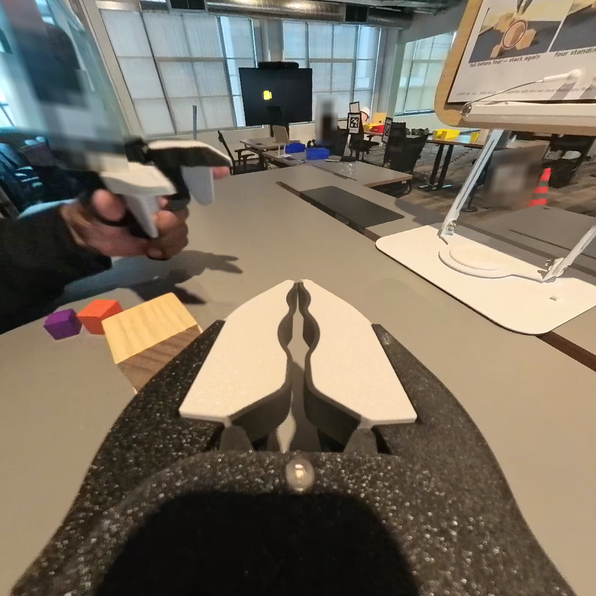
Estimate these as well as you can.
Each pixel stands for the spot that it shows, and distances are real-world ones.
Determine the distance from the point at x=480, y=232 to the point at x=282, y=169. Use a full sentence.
The Euclidean distance from the point at x=480, y=232 to the point at x=282, y=169 measures 620 mm.
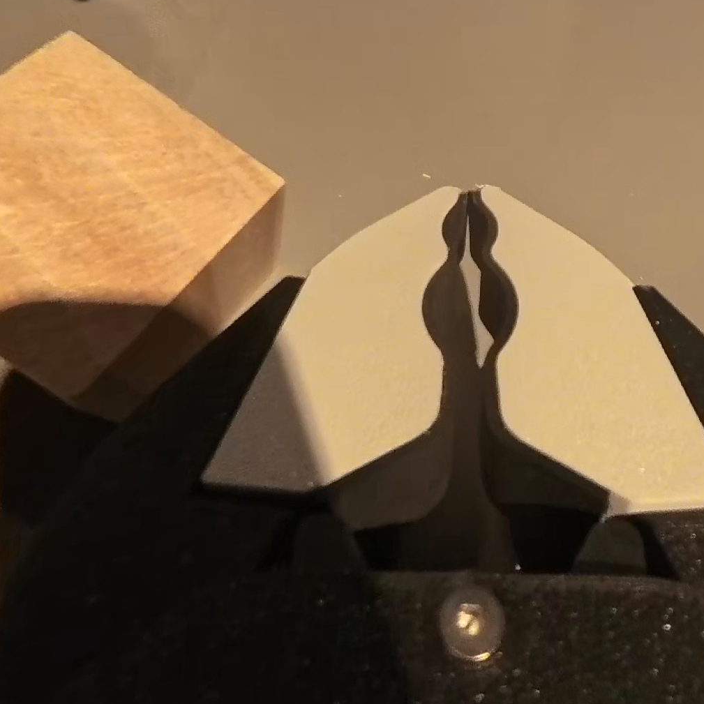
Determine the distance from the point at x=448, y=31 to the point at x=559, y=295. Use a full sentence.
The Euclidean distance from the point at x=448, y=31 to the point at x=559, y=295 measures 145 mm.
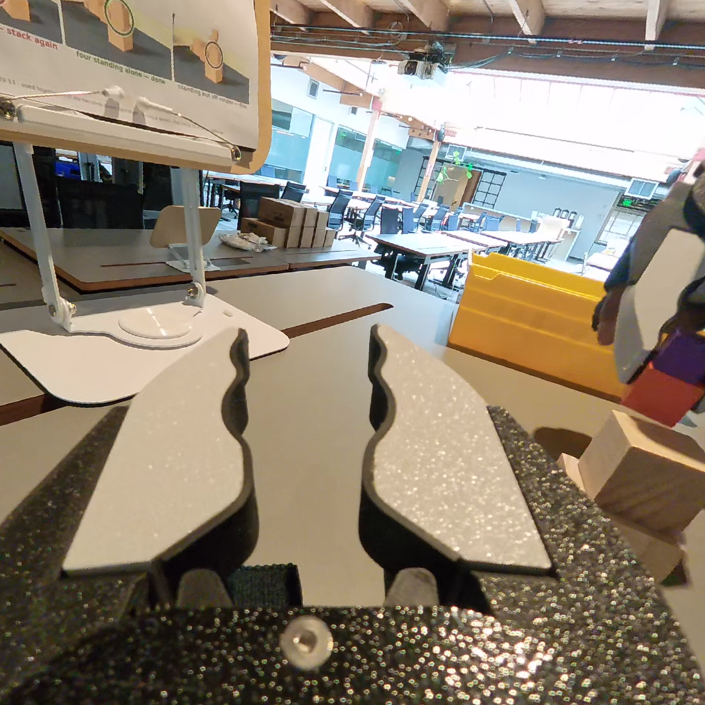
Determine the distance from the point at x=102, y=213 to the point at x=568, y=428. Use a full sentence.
The Euclidean distance from the point at x=102, y=213 to the point at x=568, y=428 measures 2488 mm.
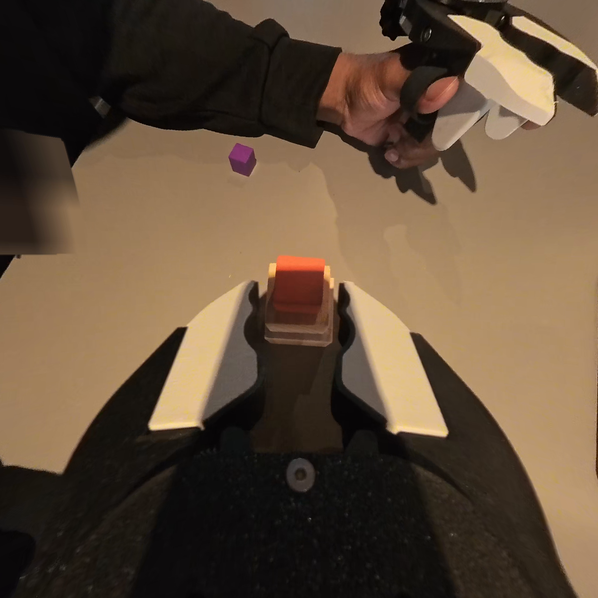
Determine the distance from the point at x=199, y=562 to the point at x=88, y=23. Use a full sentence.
The Euclidean distance from the point at x=199, y=562 to the point at x=88, y=23 measures 381 mm.
